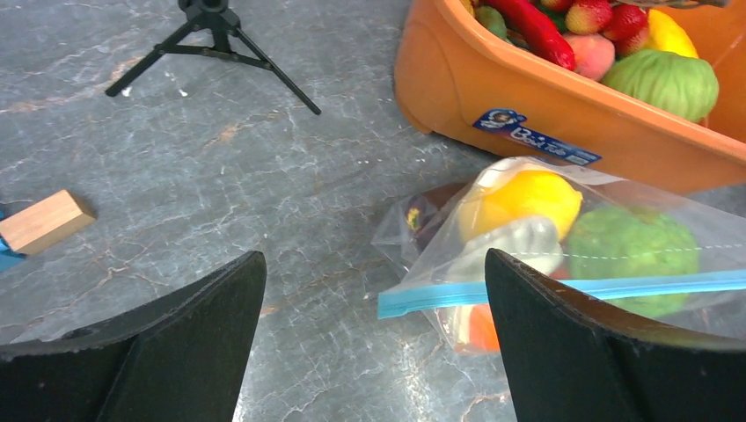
the bin at (x=464, y=75) distance along gripper axis - 18 centimeters.
the green round fruit at (x=669, y=79) lateral side - Right.
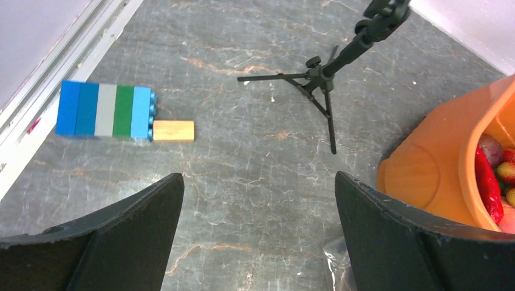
the bin at (x=426, y=174) distance along gripper axis - 10 centimeters.
the bin at (x=426, y=174) lateral side - Right.
